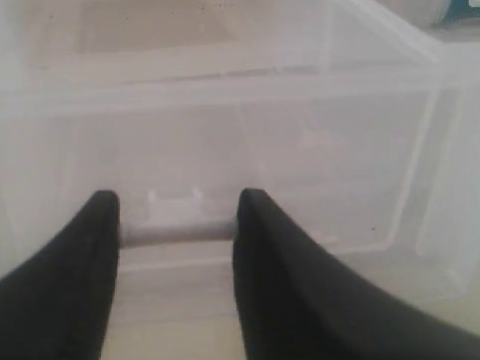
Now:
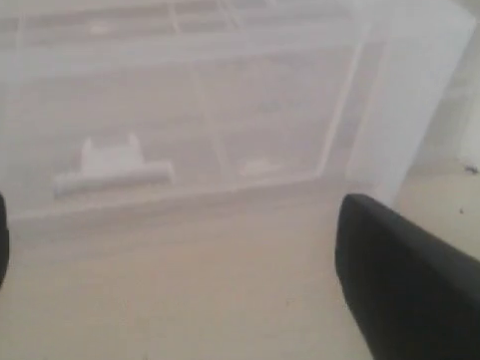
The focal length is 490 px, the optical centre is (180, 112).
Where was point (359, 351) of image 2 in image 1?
out of view
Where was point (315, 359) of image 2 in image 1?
out of view
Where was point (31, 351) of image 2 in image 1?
out of view
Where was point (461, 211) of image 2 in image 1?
out of view
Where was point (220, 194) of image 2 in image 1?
hidden
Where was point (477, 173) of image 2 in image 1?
out of view
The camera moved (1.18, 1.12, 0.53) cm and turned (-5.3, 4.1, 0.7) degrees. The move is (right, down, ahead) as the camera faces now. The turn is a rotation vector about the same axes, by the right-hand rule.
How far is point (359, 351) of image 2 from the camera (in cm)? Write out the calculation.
Match in image 1: out of view, so can't triangulate
Depth ≈ 23.8 cm
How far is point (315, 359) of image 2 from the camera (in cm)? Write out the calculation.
Match in image 1: out of view, so can't triangulate
Depth ≈ 23.6 cm
